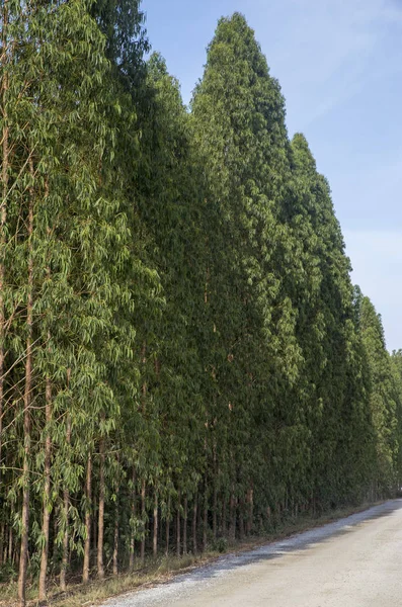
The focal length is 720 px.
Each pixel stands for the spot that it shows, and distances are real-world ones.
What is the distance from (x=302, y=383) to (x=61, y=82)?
15.1 metres

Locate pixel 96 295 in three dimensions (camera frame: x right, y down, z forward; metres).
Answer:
(-1.42, -0.10, 9.87)

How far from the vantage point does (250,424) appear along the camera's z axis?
1997cm

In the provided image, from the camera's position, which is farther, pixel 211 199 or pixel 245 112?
pixel 245 112

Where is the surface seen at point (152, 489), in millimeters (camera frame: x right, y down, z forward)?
(-999, 3817, 14875)

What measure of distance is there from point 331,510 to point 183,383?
22.3m

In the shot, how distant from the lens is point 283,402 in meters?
22.0

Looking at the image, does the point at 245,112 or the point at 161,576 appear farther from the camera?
the point at 245,112

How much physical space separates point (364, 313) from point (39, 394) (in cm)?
4708

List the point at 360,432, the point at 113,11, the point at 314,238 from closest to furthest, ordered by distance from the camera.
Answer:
1. the point at 113,11
2. the point at 314,238
3. the point at 360,432

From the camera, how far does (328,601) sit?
9.53 m

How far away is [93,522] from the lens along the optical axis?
13398 millimetres

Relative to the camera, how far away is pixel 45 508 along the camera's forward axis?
972 cm

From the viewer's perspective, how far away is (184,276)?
1541 centimetres

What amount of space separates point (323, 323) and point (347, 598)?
16657mm

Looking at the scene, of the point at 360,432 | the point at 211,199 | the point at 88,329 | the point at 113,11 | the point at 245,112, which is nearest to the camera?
the point at 88,329

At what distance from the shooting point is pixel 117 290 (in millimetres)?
9820

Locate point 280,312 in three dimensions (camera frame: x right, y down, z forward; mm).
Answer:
(2470, 266, 22359)

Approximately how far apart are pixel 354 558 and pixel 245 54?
16069 millimetres

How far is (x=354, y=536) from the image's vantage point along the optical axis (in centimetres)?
2048

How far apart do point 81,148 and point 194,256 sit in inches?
267

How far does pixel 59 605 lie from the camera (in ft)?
30.6

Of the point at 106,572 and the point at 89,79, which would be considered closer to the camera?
the point at 89,79
